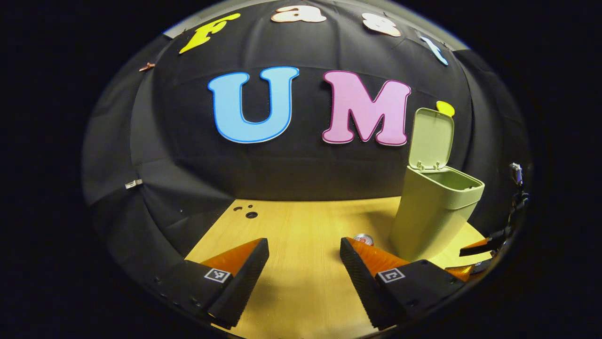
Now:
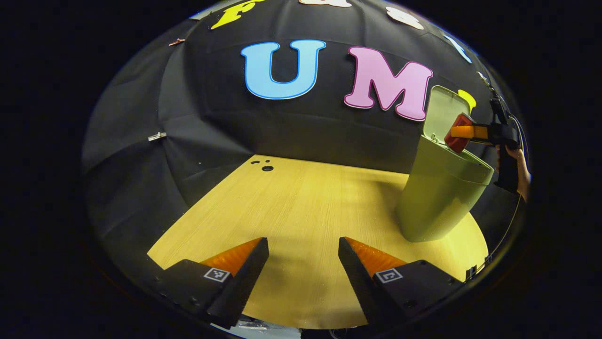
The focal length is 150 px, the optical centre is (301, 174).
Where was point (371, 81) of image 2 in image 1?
[349, 111]
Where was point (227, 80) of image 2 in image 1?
[197, 121]
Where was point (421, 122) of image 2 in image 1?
[403, 147]
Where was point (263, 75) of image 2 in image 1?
[234, 114]
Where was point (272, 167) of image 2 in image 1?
[256, 213]
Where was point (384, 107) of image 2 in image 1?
[365, 138]
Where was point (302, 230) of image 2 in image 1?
[302, 281]
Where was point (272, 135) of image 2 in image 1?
[251, 179]
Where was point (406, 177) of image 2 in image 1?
[397, 200]
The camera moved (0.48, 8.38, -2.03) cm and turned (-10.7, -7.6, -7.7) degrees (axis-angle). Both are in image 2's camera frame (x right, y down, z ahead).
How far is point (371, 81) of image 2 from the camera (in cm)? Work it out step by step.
In image 1: (349, 111)
Lens distortion: too large to triangulate
Depth by eye ≈ 39.9 cm
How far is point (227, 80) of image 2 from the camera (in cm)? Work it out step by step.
In image 1: (197, 121)
Lens distortion: too large to triangulate
Depth by eye ≈ 47.4 cm
